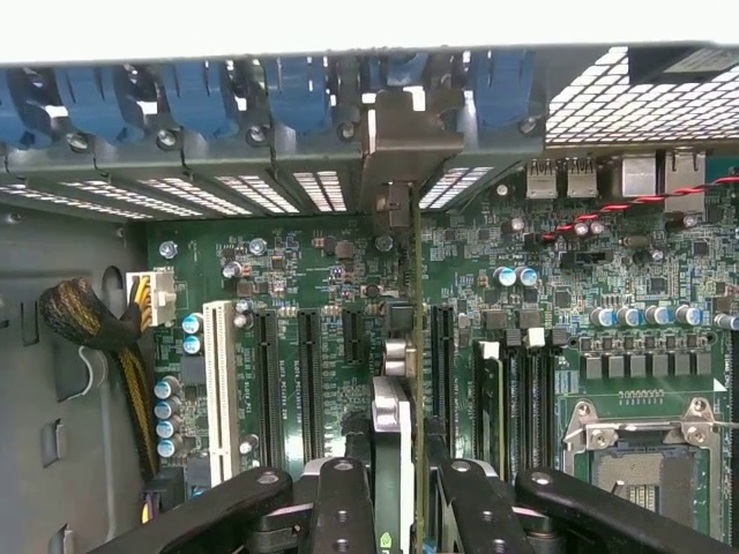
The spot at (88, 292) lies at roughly 15 cm from the camera.
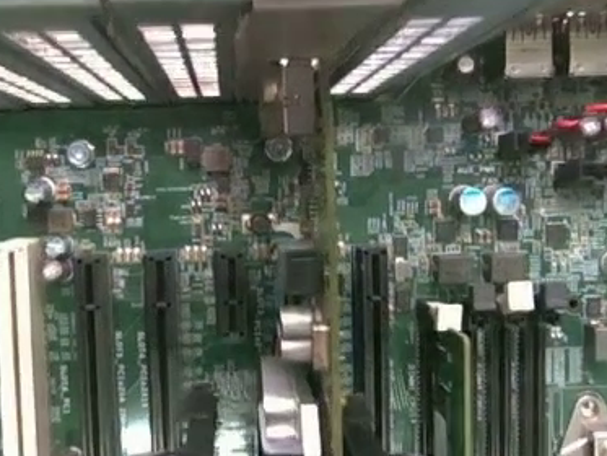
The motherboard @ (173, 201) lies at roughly 19 cm from the camera.
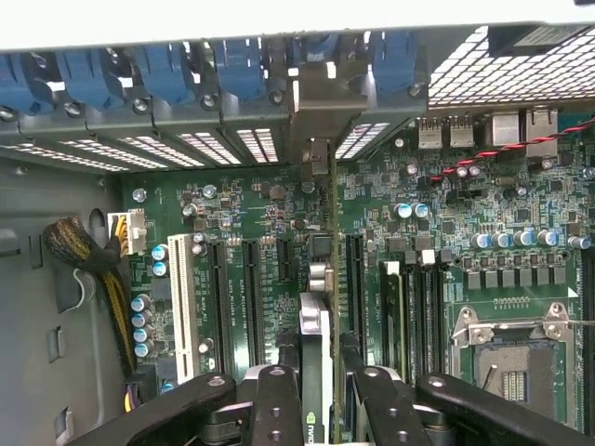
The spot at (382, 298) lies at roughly 22 cm from the camera.
